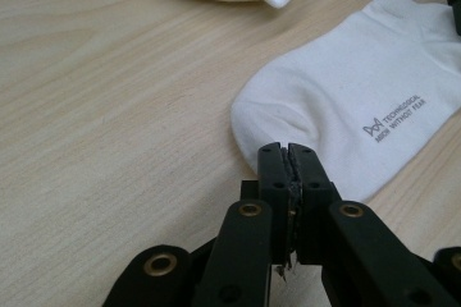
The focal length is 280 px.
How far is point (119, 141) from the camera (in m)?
0.12
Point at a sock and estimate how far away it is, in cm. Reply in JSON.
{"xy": [356, 96], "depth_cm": 13.5}
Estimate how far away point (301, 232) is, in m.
0.07
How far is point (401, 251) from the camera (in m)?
0.05
